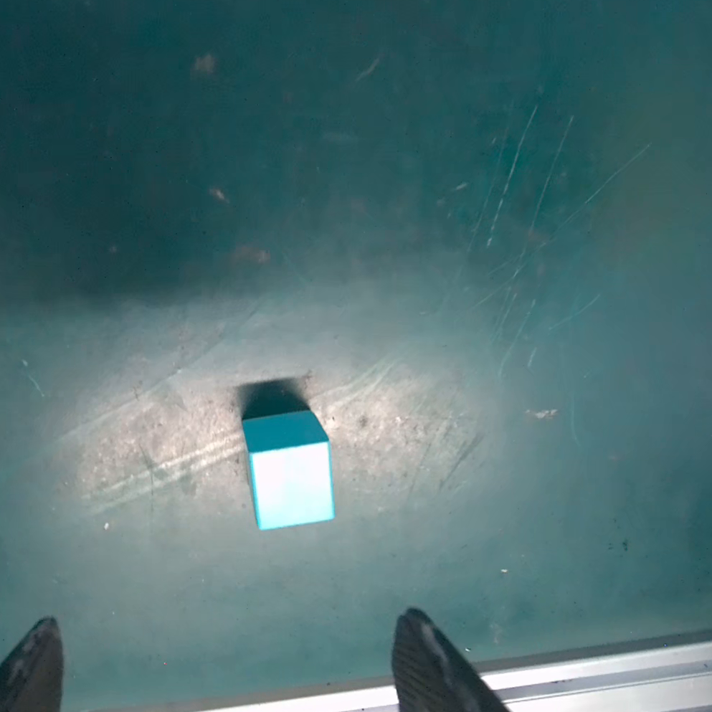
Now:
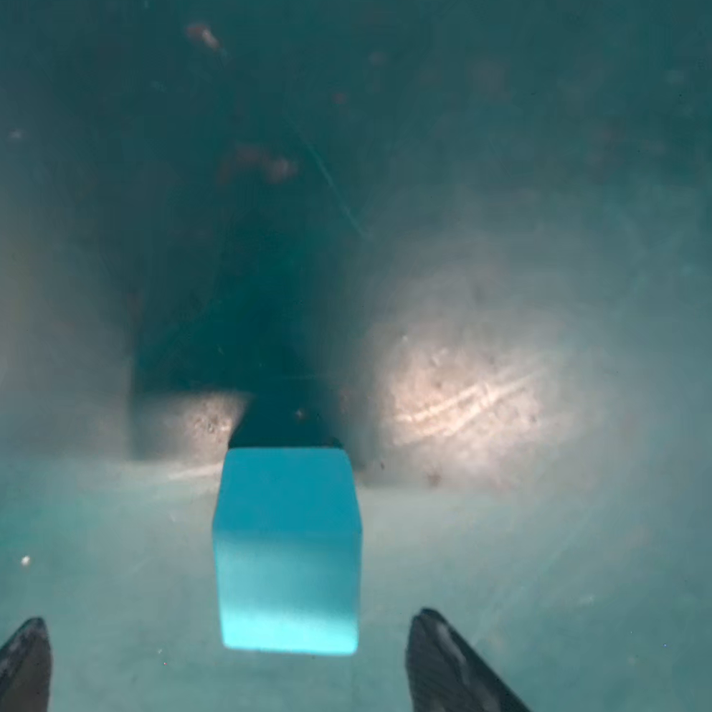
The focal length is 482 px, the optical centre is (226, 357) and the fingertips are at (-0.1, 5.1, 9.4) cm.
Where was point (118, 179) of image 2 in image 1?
[172, 268]
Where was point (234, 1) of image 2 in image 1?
[231, 176]
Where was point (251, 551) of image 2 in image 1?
[269, 473]
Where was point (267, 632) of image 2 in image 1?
[284, 514]
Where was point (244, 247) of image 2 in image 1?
[245, 299]
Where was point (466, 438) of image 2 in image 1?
[377, 394]
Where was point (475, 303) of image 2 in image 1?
[368, 319]
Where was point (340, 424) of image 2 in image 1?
[306, 396]
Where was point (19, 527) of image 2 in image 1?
[103, 499]
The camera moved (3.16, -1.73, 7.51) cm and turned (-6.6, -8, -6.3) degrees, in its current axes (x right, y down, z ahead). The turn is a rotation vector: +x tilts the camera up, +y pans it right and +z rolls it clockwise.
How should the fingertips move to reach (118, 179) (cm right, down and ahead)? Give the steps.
In image 1: (172, 268)
Lens distortion: small
Corrected for the turn = (172, 268) rotated by (6.6, 8, 6.3) degrees = (252, 208)
Parallax in x = 252 - 118 = 134 px
Pixels from centre = 252 - 226 = 26 px
Depth = (focal length × move right - pixels from centre × move ahead) / parallax = (482 × 3.16 - 26 × 7.51) / 134 = (1523.12 - 195.26) / 134 = 1327.86 / 134 = 9.9 cm
Right of the camera ≈ -2.2 cm
Down from the camera ≈ -3.4 cm
From the fingertips = (right, down, depth) - fingertips = (-2.2, -3.4, 9.9) - (-0.1, 5.1, 9.4) = (-2.1, -8.5, 0.5) cm
Is that point where the fingertips would close? no
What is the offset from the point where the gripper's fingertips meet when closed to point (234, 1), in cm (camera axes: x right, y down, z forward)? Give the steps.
In image 1: (231, 176)
Lens distortion: small
Corrected for the turn = (231, 176) rotated by (6.6, 8, 6.3) degrees = (325, 112)
Parallax in y = 112 - 1 = 111 px
Pixels from centre = 112 - 357 = -245 px
Depth = (focal length × move down - pixels from centre × move ahead) / parallax = (482 × (-1.73) - (-245) × 7.51) / 111 = (-833.86 - (-1839.95)) / 111 = 1006.09 / 111 = 9.1 cm
Right of the camera ≈ 0.1 cm
Down from the camera ≈ -6.3 cm
From the fingertips = (right, down, depth) - fingertips = (0.1, -6.3, 9.1) - (-0.1, 5.1, 9.4) = (0.2, -11.4, -0.3) cm
Is that point where the fingertips would close? no
